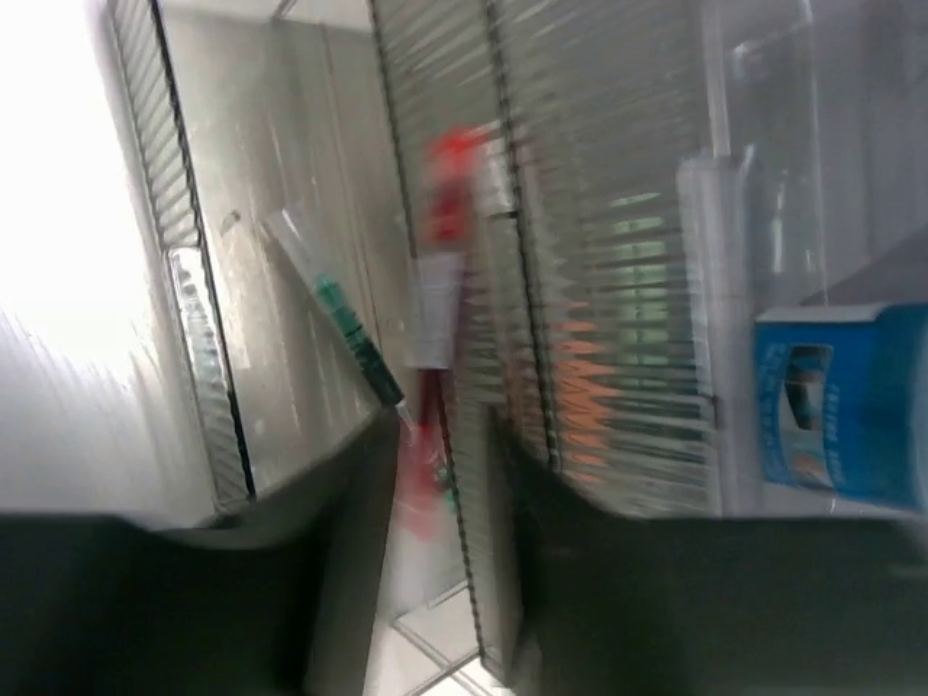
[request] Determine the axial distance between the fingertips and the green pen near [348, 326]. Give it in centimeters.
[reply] 6.1 cm.
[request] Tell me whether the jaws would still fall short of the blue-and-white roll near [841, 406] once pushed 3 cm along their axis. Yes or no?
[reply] No.
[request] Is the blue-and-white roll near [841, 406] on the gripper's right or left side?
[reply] Right.
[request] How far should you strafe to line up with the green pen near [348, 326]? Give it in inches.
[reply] 1.5 in to the left.
